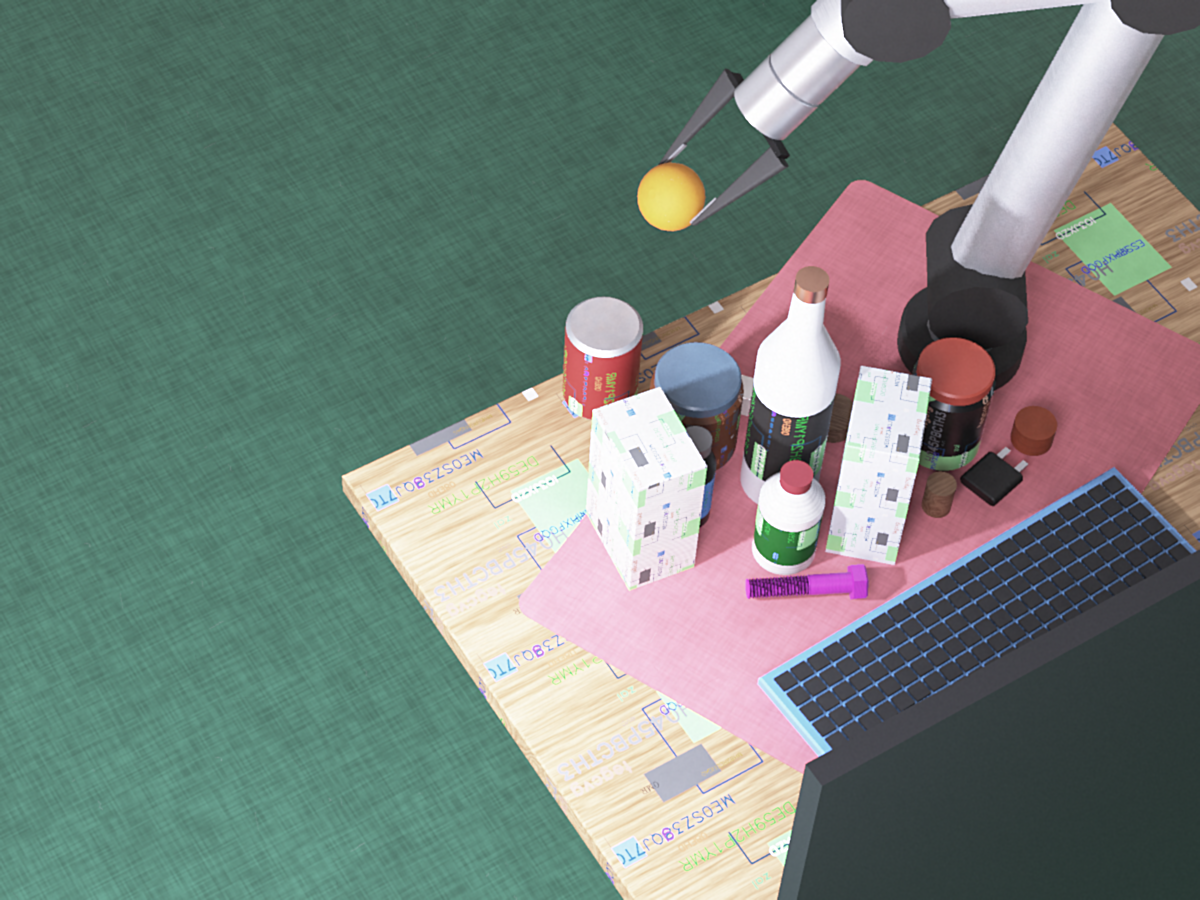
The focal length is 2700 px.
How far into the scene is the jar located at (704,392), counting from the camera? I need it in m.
2.54 m
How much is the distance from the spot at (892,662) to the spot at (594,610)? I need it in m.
0.28 m
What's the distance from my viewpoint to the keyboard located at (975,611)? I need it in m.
2.51 m
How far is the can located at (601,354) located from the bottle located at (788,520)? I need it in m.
0.25 m
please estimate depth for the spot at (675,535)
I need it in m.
2.49 m
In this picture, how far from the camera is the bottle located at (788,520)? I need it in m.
2.48 m
